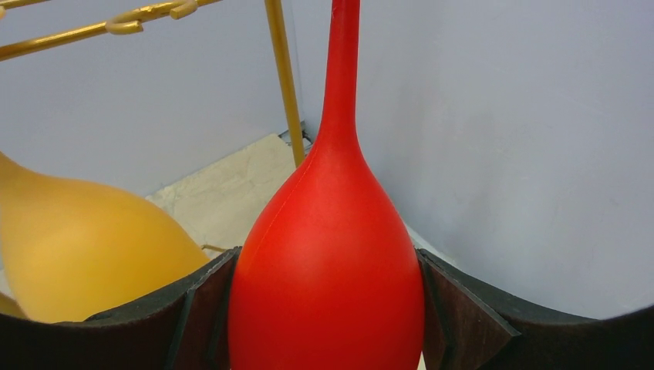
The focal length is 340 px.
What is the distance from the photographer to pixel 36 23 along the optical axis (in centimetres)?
33.3

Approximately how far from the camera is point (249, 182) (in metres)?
0.529

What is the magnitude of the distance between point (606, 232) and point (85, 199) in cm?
36.9

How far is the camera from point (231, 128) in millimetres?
547

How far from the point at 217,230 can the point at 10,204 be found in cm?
33.6

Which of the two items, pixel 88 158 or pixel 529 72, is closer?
pixel 529 72

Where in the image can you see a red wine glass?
(328, 277)

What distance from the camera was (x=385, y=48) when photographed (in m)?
0.375

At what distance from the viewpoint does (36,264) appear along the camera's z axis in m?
0.140

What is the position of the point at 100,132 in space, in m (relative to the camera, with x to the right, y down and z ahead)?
(-0.300, -0.073, 0.428)

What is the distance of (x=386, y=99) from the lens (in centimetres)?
41.9

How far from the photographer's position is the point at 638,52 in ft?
0.676

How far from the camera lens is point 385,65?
0.391 metres

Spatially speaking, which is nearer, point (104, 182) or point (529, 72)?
point (529, 72)

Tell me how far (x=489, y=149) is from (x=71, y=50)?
18.01 inches

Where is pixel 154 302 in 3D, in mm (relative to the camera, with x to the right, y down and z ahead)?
(-43, 27, 80)

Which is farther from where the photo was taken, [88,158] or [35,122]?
[88,158]

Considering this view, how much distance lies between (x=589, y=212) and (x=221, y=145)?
496 mm
